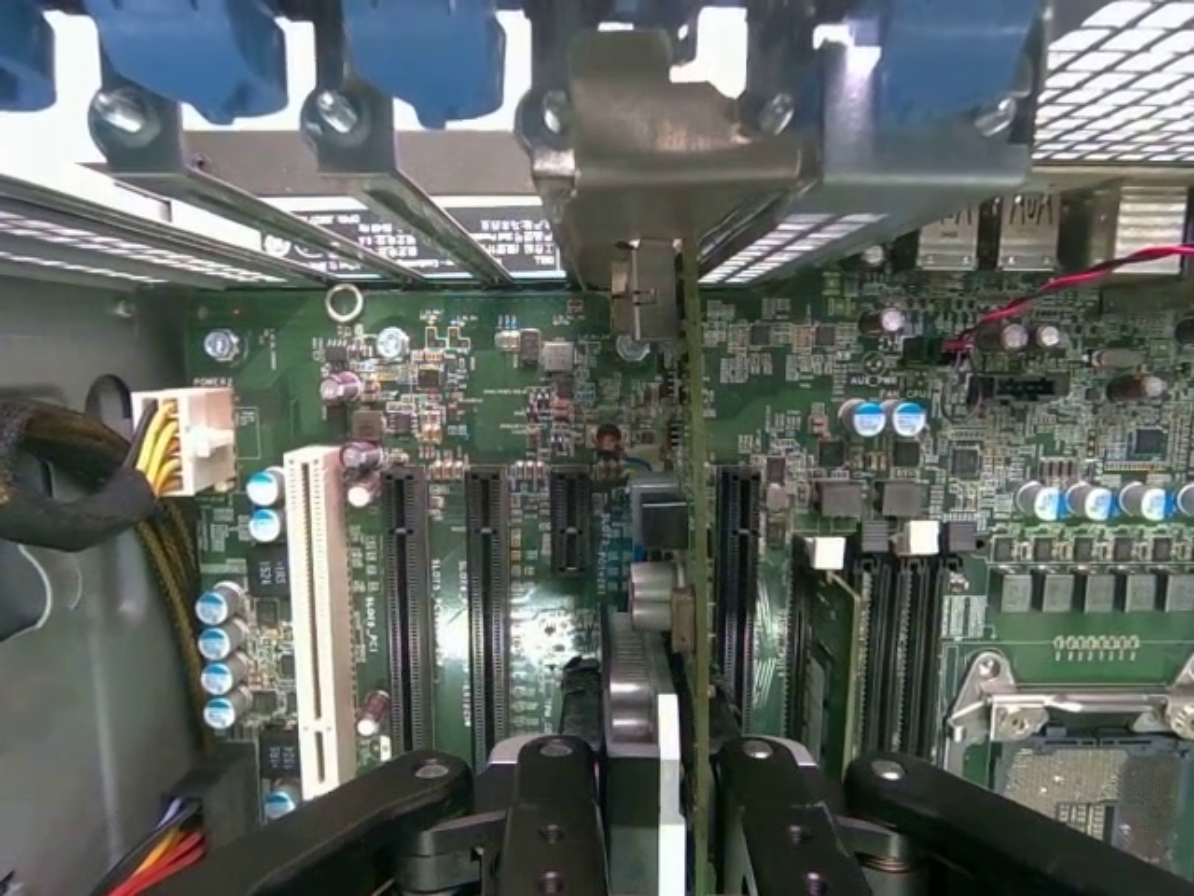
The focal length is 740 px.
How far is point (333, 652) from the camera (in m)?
0.177
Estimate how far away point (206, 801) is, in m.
0.168
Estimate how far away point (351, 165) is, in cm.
7.0
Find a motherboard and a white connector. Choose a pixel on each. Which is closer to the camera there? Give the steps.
Motherboard: pixel (952, 508), depth ≈ 18.4 cm
White connector: pixel (206, 456), depth ≈ 16.2 cm
Comparison: 16.2 < 18.4
Closer to the camera: white connector
